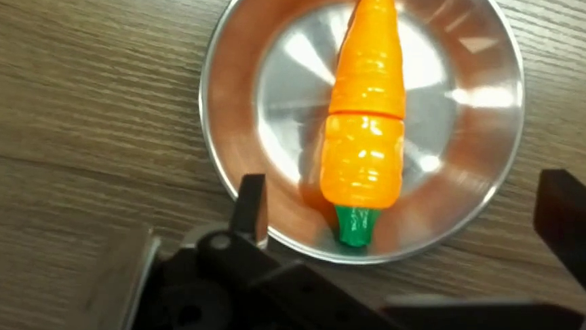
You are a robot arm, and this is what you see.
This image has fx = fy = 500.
Looking through the camera, the pan at column 294, row 96 is about 23.2 centimetres away.
Looking through the camera, the spot at column 518, row 265 is about 24.8 centimetres away.
Looking through the camera, the spot at column 314, row 219 is about 22.6 centimetres away.
